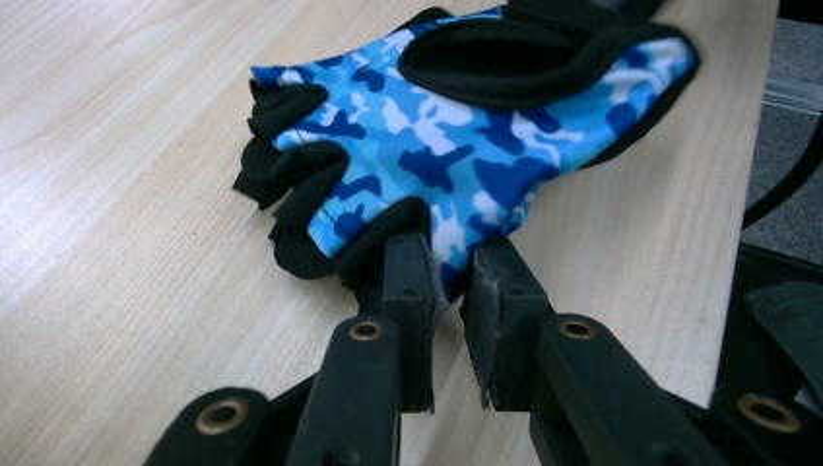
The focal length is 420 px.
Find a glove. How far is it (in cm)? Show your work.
Location: (416, 131)
Edges: (280, 205), (694, 72)
Size in pixels = sqrt((694 - 280)^2 + (205 - 72)^2) = 435 px
Physical size: about 9.9 cm
Depth = focal length * physical size / size in pixels = 420 * 9.9 / 435 = 9.6 cm
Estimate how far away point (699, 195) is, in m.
0.136
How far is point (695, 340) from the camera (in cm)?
11.4
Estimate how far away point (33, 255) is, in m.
0.138
